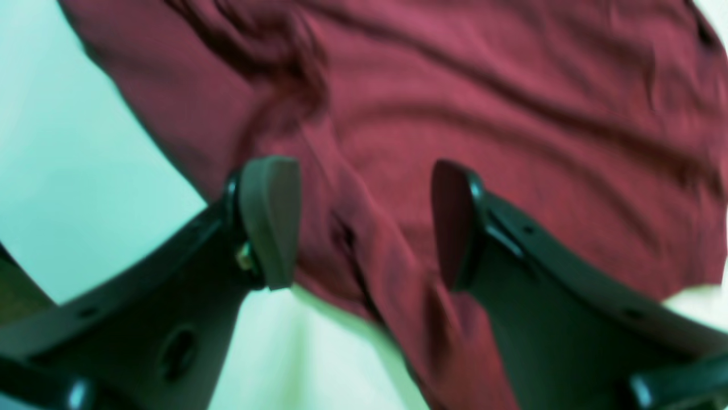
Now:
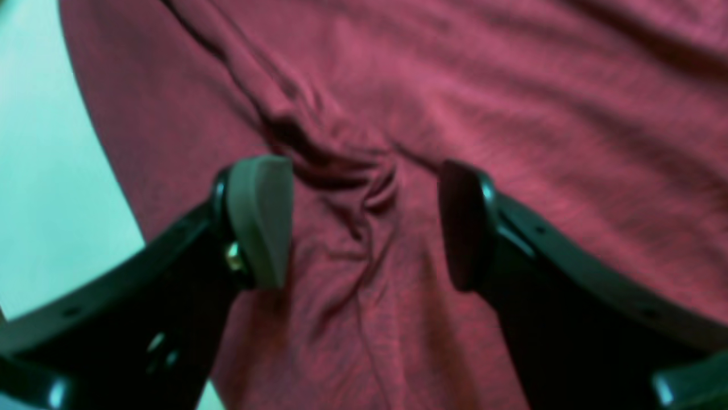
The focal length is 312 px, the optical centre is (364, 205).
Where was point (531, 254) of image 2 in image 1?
on the gripper
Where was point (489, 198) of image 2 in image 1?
on the gripper
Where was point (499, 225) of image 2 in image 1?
on the gripper
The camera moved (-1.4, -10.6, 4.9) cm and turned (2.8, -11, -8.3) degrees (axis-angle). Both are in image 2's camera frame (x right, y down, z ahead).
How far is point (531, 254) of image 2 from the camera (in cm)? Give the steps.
Same point in image 1: it moves with the camera, so can't triangulate
Depth: about 7.0 cm
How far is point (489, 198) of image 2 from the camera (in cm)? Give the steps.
Same point in image 1: it moves with the camera, so can't triangulate
Depth: about 8.1 cm
